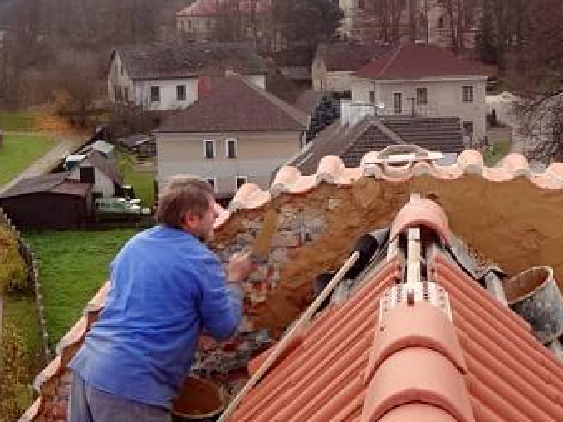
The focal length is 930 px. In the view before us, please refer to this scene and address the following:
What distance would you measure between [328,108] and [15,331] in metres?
32.0

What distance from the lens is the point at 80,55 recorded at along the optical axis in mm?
74921

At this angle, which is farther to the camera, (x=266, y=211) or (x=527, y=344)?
(x=266, y=211)

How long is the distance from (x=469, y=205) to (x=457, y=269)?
1436 millimetres

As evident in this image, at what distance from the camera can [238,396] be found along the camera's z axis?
4.16 meters

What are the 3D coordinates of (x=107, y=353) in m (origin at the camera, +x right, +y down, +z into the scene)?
(-0.73, 0.60, 4.22)

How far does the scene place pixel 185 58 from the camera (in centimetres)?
6062

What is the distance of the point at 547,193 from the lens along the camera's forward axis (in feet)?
17.8

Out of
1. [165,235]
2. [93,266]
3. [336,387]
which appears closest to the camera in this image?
[336,387]

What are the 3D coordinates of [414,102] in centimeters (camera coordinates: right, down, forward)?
(684, -560, 4736)

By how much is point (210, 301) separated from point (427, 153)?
2603 mm

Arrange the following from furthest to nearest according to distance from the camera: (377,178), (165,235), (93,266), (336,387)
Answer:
1. (93,266)
2. (377,178)
3. (165,235)
4. (336,387)

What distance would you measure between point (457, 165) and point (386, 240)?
1.09 metres

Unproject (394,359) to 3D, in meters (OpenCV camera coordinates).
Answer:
(0.32, 0.41, 2.61)

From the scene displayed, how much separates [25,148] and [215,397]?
52270 mm

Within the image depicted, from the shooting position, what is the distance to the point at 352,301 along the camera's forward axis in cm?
398

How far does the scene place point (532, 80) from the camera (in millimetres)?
30354

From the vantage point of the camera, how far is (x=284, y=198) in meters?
5.59

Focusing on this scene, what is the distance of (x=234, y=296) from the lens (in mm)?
4473

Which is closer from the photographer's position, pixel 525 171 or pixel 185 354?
pixel 185 354

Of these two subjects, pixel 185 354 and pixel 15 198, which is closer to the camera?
pixel 185 354

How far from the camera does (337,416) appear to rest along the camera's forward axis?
9.46 feet

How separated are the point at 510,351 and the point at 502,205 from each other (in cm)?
214
